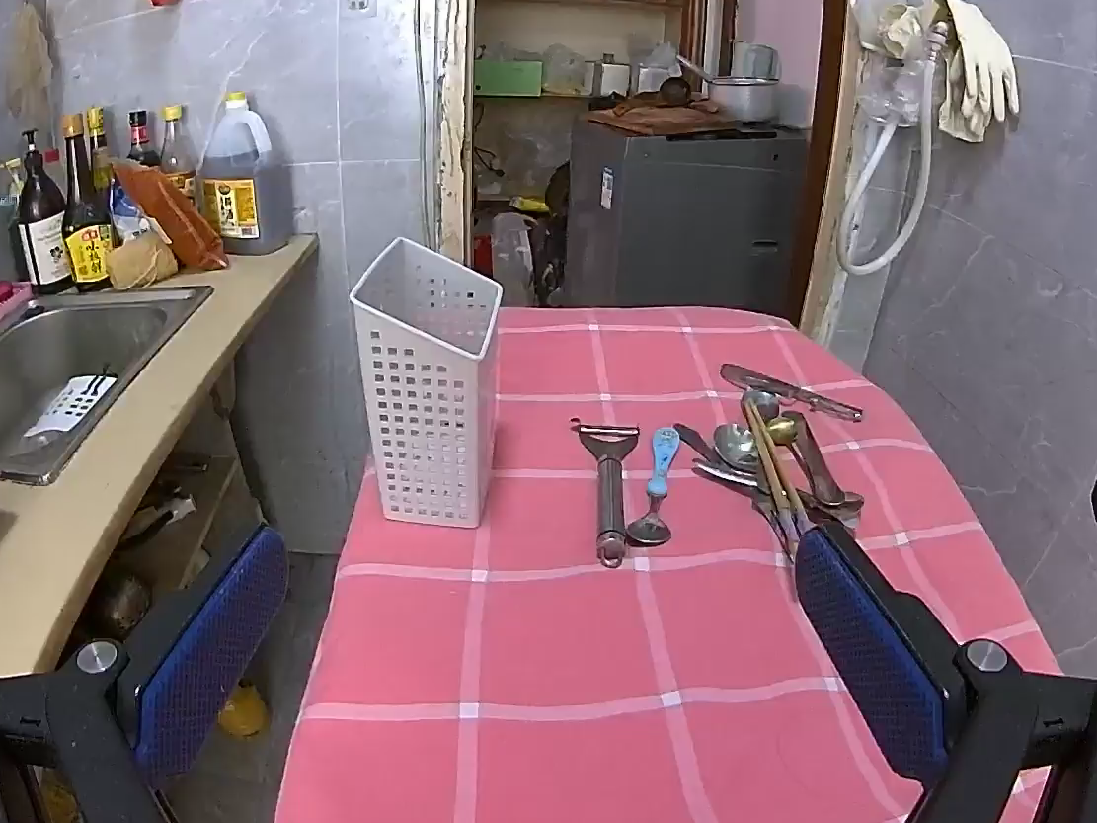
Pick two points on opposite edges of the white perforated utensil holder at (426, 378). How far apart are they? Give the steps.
Real size ≈ 19.1 cm
Opposite edges: (413, 521), (428, 248)
Size in the image = sqrt((428 - 413)^2 + (521 - 248)^2) = 273 px
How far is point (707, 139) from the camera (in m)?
1.289
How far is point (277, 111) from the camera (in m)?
0.837
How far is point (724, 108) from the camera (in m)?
1.410
